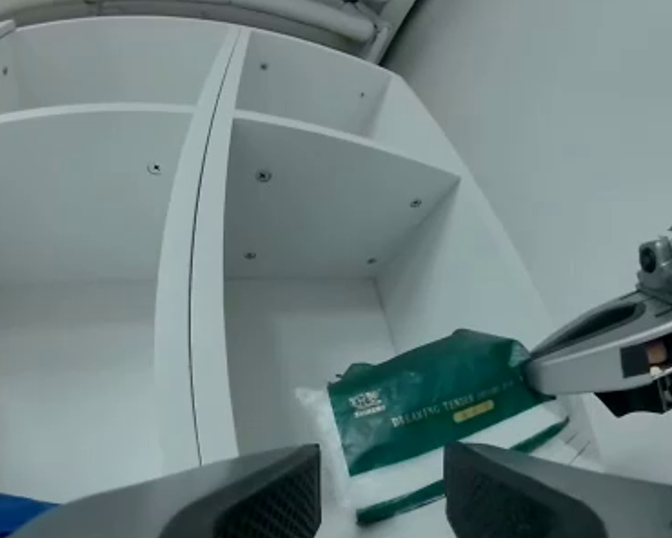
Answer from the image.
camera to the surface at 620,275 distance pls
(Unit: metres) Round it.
The camera is 0.34 m from the surface at 620,275.

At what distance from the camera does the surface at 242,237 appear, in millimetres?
It's roughly 332 mm from the lens.

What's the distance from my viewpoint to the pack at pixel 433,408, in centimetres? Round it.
It's roughly 13 cm from the lens.

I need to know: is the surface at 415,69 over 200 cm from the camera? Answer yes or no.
no

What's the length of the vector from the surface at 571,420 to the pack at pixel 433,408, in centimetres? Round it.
Somewhere around 16 cm.

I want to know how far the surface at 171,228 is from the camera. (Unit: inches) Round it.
Close to 6 in.

